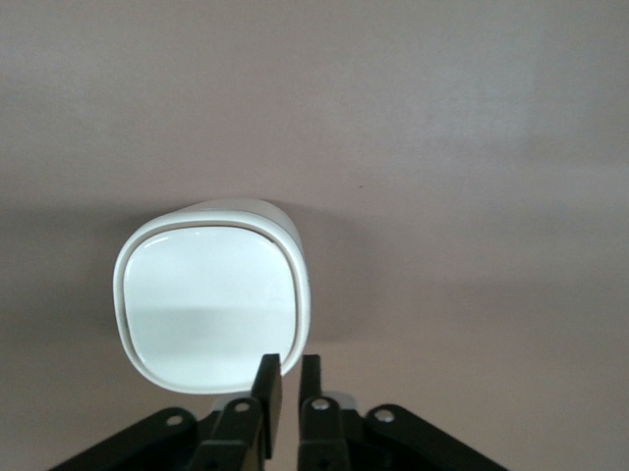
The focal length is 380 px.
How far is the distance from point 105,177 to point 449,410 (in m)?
0.433

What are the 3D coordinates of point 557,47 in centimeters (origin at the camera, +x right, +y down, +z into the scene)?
(22.0, -17.4, 34.5)

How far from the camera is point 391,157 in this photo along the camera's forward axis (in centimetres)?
35.9

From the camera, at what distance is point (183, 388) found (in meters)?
0.257

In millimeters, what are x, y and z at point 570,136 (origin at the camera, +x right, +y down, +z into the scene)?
(243, -96, 363)

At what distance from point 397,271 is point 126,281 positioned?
0.248 metres

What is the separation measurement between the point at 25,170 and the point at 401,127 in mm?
351

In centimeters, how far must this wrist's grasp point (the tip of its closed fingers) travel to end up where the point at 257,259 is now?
9.5

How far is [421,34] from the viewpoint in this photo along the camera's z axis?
337 millimetres

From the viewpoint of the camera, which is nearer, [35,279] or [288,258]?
[288,258]

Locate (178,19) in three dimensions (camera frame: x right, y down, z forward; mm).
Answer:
(-122, -189, 325)

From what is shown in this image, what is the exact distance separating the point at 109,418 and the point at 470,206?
1.442ft

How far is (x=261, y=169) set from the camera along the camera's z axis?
1.168ft

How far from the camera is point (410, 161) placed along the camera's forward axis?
0.361 meters

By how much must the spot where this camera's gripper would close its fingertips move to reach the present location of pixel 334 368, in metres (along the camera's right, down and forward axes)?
(0.027, 0.088, 0.249)

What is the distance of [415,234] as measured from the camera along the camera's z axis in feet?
1.235

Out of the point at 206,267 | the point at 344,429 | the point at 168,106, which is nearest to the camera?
the point at 344,429

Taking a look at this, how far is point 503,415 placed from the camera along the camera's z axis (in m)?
0.427

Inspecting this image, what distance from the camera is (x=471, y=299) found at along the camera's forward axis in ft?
1.294

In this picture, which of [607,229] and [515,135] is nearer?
[515,135]

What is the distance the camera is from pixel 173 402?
0.404 m

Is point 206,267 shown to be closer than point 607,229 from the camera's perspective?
Yes

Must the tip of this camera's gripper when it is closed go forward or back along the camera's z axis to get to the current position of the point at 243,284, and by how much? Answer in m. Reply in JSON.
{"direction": "forward", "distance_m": 0.086}

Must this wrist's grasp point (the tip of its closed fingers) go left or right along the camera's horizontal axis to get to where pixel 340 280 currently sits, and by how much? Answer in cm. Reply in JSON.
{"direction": "right", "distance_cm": 3.1}

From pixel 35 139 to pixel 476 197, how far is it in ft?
1.365

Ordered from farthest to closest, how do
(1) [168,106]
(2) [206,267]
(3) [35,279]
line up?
(3) [35,279]
(1) [168,106]
(2) [206,267]

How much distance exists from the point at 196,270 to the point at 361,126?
205 mm
